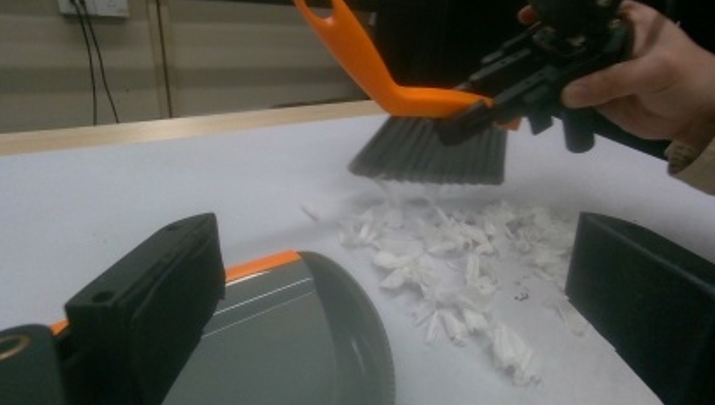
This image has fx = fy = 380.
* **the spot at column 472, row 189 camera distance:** 37.3 cm
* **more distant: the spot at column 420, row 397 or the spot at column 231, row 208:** the spot at column 231, row 208
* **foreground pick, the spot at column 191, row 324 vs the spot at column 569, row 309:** the spot at column 191, row 324
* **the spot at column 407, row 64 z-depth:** 154.1 cm
